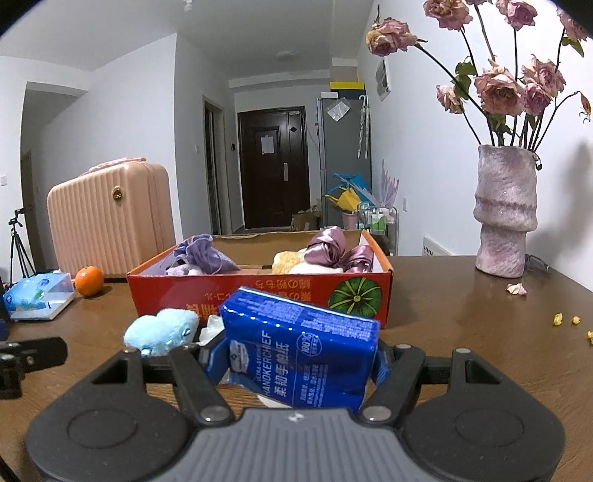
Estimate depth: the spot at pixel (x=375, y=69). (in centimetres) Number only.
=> 198.5
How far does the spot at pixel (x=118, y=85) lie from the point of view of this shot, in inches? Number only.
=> 83.7
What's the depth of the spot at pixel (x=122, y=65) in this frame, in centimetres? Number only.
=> 203.9
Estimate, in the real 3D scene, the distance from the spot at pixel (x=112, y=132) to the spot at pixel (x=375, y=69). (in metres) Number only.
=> 2.832
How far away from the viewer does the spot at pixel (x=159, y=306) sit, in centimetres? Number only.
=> 32.0
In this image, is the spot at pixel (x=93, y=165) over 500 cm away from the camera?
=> no
